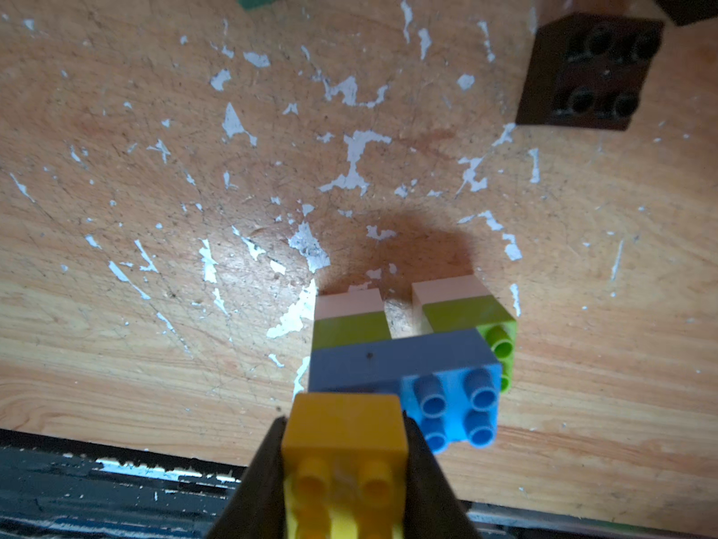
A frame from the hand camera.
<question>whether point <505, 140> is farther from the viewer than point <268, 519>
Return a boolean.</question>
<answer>True</answer>
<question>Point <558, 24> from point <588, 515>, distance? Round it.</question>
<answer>31 cm.</answer>
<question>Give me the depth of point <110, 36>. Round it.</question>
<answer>10 cm.</answer>
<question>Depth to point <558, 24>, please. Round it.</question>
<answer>11 cm.</answer>
